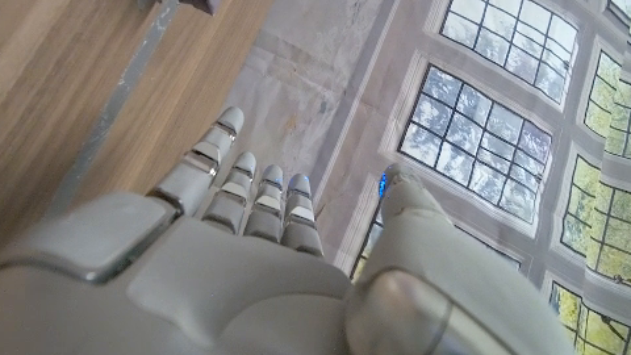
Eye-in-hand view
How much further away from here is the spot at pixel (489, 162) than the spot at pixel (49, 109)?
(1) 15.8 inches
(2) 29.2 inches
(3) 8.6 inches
1
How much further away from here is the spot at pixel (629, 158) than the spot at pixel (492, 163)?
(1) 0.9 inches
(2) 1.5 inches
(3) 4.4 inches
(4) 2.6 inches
3
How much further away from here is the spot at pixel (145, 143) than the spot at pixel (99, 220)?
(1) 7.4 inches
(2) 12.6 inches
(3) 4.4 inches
1
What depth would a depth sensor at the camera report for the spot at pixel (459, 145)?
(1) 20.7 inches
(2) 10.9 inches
1
